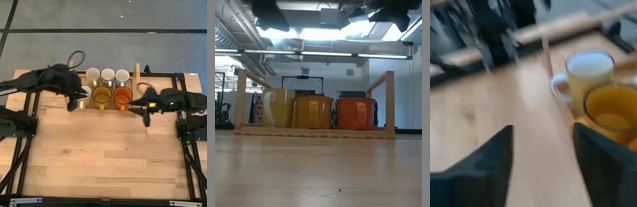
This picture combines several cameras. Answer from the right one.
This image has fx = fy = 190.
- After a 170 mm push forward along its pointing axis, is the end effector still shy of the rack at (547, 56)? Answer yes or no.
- yes
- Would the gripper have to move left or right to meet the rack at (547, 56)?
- Right, as far as I can tell.
